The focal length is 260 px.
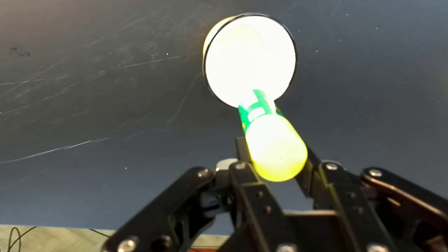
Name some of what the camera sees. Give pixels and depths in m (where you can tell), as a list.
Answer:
- black table (105, 112): 0.332 m
- yellow mug (250, 57)

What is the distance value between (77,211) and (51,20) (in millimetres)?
267

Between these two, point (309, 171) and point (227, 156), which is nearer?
point (309, 171)

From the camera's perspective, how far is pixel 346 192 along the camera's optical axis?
0.099 metres

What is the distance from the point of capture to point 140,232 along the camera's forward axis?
0.275ft

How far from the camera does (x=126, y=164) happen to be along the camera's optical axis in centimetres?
36.7

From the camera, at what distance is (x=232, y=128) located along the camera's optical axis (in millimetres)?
368

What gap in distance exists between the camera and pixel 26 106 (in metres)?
0.316

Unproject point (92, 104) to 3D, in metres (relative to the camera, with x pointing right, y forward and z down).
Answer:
(-0.169, 0.326, -0.029)

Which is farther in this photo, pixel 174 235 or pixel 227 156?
pixel 227 156

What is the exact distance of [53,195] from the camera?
370mm

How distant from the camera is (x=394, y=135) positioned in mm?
415

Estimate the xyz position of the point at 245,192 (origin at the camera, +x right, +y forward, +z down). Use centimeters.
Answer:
(0.8, 9.8, 2.5)

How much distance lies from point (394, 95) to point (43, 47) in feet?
1.544

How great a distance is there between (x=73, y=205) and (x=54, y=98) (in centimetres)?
16.4

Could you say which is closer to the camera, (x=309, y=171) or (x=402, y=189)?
(x=402, y=189)

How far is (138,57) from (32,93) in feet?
0.441

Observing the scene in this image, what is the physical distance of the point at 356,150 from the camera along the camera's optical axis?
16.40 inches
